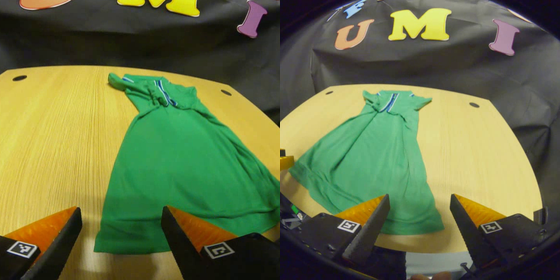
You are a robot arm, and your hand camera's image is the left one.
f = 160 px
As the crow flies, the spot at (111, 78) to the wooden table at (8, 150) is 315mm.
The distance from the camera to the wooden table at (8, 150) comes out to 175mm.
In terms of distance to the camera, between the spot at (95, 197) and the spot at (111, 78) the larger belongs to the spot at (111, 78).
